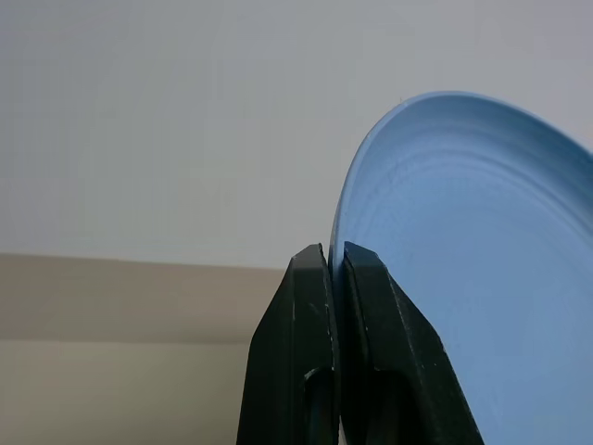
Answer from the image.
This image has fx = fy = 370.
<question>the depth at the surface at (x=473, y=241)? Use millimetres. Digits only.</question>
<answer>148</answer>
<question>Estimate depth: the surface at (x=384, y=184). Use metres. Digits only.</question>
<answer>0.134</answer>
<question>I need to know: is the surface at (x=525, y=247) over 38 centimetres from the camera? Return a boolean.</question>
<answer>False</answer>
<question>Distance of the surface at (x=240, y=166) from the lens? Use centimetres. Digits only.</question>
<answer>48.6</answer>
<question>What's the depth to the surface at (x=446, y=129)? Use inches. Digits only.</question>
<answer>6.3</answer>
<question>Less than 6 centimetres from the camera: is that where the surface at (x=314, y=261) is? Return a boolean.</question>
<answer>False</answer>
